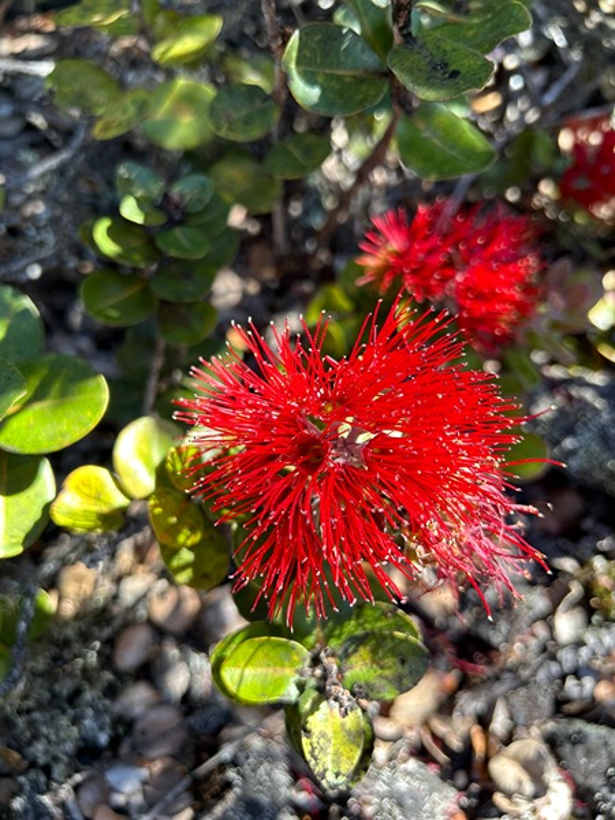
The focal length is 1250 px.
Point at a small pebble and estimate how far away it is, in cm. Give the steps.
Pixel: (160, 731)
Edges: (138, 750), (181, 714)
Span in the image = sqrt((181 - 138)^2 + (750 - 714)^2) = 56 px
Actual span: about 1.3 cm
Depth = focal length * actual span / span in the image = 1250 * 1.3 / 56 = 29.0 cm
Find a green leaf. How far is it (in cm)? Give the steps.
Pixel: (332, 70)
Edges: (289, 43), (380, 99)
Span in the image = sqrt((380 - 289)^2 + (99 - 43)^2) = 107 px
Actual span: about 2.2 cm
Depth = focal length * actual span / span in the image = 1250 * 2.2 / 107 = 25.7 cm
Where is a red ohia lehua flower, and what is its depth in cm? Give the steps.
Pixel: (358, 461)
Edges: (178, 417), (533, 510)
Span in the image = sqrt((533 - 178)^2 + (510 - 417)^2) = 367 px
Actual span: about 7.2 cm
Depth = focal length * actual span / span in the image = 1250 * 7.2 / 367 = 24.5 cm
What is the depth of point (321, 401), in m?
0.249
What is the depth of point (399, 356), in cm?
24.2
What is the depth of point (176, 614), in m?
0.297
